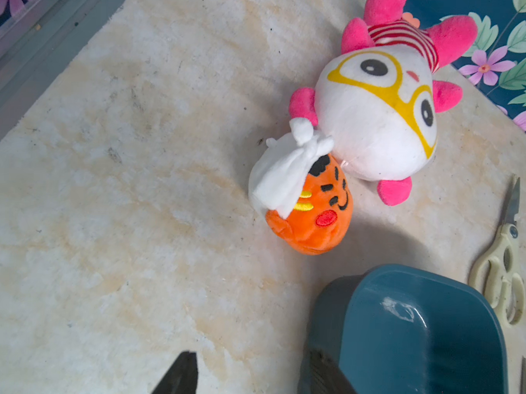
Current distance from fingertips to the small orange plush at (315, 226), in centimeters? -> 12 cm
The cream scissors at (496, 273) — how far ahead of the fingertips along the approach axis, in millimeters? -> 189 mm
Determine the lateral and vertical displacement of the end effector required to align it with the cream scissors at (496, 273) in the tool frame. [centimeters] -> Right by 29 cm; down by 11 cm
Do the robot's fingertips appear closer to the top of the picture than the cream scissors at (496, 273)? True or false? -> False
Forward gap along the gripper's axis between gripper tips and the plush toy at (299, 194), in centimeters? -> 11 cm
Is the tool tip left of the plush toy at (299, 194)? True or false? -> True
